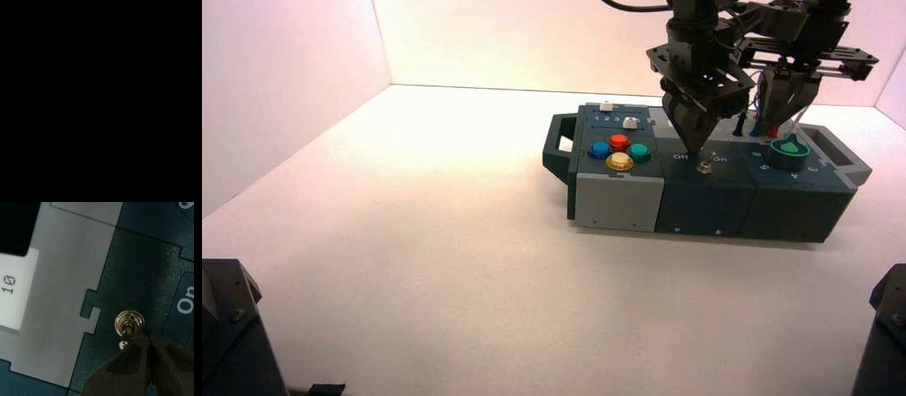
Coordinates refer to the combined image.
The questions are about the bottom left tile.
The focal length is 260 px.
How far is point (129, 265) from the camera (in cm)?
14.3
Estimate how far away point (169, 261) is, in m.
0.14
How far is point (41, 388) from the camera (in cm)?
15.6
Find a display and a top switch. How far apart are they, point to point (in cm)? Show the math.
Display: pixel (9, 290), depth ≈ 14.7 cm
Top switch: pixel (128, 324), depth ≈ 14.7 cm
Difference across the image ≈ 7.1 cm
Depth difference = 14.7 - 14.7 = 0.0 cm
Distance = √(difference across the image² + depth difference²) = √(7.1² + 0.0²) = 7.1 cm
